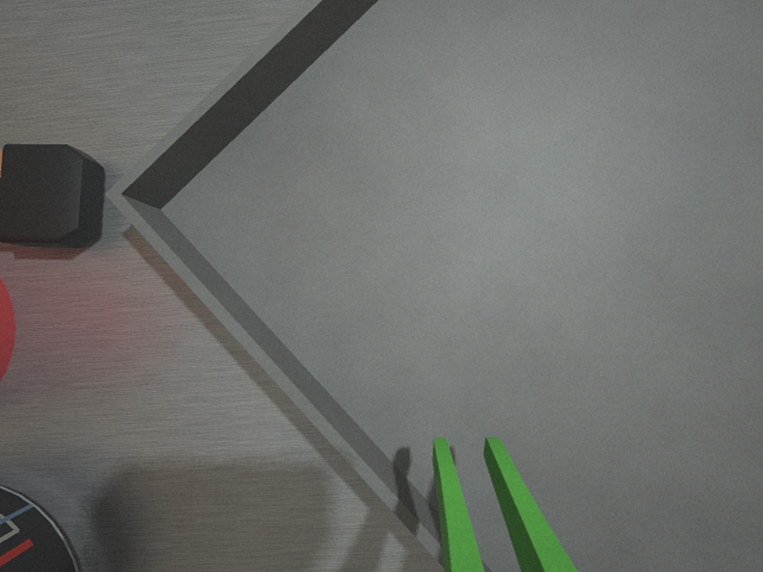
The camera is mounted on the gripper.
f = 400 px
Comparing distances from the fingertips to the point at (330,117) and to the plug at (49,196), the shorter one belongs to the point at (330,117).
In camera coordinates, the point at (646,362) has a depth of 5in.
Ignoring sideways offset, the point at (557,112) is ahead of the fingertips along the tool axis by 2in.
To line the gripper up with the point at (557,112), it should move 2in to the right and 3in up.
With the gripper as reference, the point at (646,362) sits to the right.
